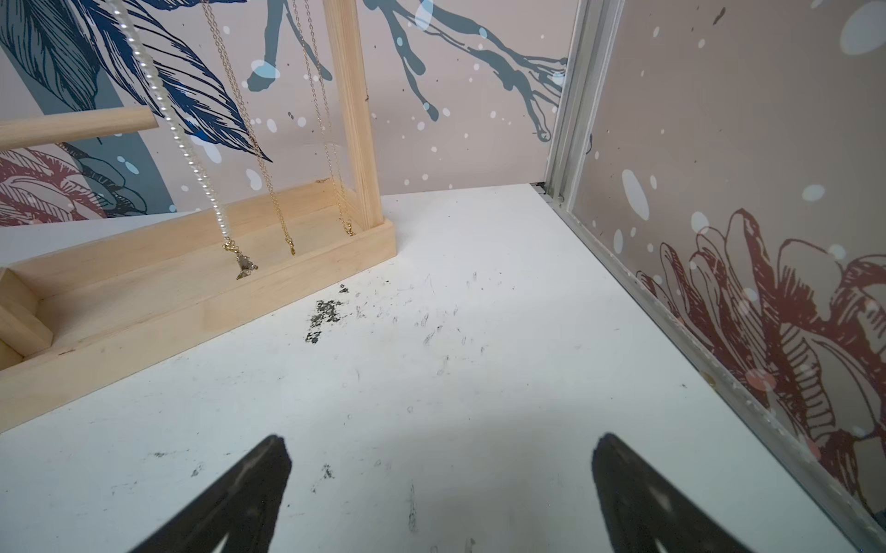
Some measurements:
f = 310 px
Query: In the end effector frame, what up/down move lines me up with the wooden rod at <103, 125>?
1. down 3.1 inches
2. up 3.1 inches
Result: 2. up 3.1 inches
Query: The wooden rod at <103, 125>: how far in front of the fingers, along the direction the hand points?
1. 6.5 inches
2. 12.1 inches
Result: 1. 6.5 inches
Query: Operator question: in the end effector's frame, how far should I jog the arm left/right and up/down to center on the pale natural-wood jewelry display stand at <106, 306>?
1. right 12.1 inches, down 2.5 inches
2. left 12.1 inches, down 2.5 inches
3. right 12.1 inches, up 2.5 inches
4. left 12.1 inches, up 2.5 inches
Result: 2. left 12.1 inches, down 2.5 inches
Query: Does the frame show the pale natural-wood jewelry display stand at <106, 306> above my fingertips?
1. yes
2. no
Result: 1. yes
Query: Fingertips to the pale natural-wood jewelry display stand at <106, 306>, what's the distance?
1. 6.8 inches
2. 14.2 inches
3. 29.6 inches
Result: 2. 14.2 inches
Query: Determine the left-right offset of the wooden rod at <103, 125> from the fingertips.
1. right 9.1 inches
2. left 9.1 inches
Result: 2. left 9.1 inches
